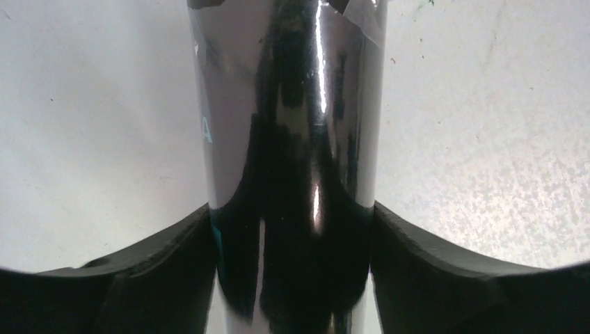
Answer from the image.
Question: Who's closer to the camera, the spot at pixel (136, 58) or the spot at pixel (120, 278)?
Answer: spot at pixel (120, 278)

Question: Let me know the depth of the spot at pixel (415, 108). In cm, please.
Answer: 13.9

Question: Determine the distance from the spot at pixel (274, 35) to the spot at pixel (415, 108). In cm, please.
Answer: 8.4

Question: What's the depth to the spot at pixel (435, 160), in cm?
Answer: 14.7

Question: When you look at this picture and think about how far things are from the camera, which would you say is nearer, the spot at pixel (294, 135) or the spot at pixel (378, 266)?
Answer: spot at pixel (294, 135)

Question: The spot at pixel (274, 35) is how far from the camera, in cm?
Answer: 8.3

